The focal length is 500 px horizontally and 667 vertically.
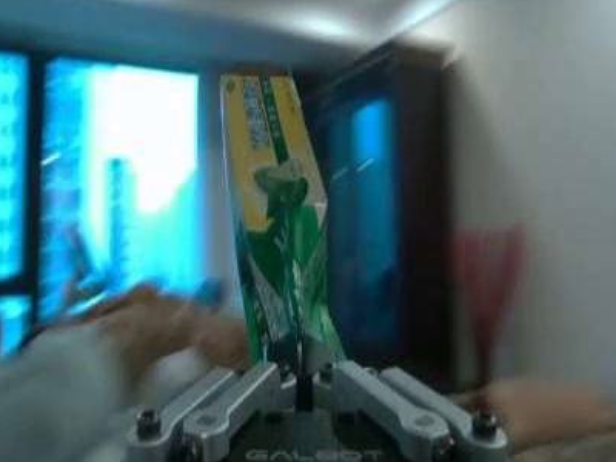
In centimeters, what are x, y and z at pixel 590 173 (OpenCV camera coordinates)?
(130.4, -20.6, 240.2)

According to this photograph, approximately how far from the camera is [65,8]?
121.31 inches

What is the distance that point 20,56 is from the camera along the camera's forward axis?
364.9 centimetres

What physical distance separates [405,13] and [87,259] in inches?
109.02

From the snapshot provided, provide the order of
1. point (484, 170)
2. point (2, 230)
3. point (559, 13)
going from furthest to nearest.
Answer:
point (2, 230), point (484, 170), point (559, 13)

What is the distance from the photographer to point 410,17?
3.44 m

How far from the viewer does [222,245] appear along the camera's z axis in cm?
416.5

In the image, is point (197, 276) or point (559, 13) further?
point (197, 276)

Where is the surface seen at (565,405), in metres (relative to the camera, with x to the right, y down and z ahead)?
(1.019, 0.516, 2.092)

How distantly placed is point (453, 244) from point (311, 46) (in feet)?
4.95

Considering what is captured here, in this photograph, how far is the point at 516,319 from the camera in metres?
2.74

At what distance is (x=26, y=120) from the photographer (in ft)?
12.02

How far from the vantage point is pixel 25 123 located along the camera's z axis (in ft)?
12.00

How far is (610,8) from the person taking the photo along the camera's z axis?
2.32 metres

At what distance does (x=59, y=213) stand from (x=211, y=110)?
1.36m

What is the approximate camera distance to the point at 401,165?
2.95 metres

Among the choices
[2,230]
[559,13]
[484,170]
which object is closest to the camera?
[559,13]

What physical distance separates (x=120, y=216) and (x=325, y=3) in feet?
6.70

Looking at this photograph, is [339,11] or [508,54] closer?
[508,54]

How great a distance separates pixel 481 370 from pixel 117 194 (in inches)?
112.07

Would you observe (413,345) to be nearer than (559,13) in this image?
No

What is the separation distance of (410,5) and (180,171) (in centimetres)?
208.8

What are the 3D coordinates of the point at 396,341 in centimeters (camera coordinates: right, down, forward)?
(50.6, 47.3, 298.4)
